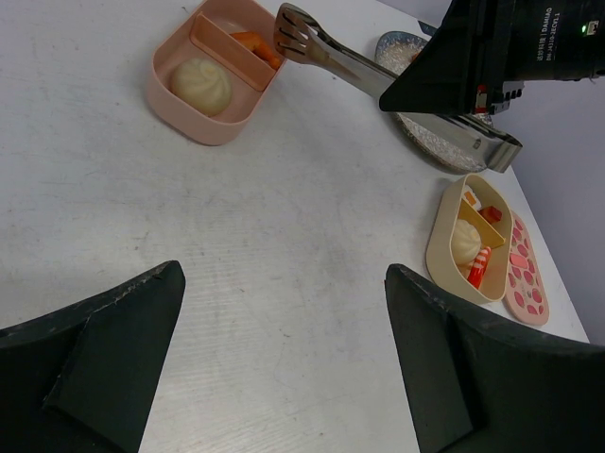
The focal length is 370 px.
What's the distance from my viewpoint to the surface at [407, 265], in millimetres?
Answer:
around 446 millimetres
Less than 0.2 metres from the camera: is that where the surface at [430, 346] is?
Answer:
yep
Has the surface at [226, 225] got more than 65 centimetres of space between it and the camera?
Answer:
nope
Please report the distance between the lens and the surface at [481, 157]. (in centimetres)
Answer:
around 28.8 centimetres
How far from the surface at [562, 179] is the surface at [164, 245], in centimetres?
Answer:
around 69.4 centimetres
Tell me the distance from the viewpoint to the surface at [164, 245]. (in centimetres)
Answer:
around 30.8 centimetres
